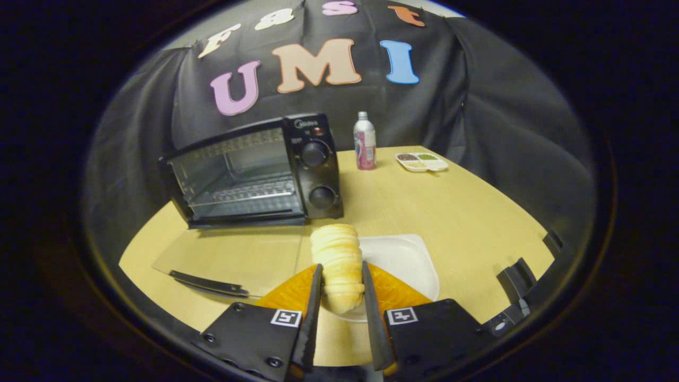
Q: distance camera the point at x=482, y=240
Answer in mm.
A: approximately 212 millimeters
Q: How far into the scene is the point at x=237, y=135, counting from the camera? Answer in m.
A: approximately 0.207 meters
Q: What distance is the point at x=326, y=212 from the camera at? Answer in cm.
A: approximately 29.5 centimeters
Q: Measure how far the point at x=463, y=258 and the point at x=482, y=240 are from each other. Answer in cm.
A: approximately 6.4 centimeters
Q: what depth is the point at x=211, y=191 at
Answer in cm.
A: approximately 34.2 centimeters
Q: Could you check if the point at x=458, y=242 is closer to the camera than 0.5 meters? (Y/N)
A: Y
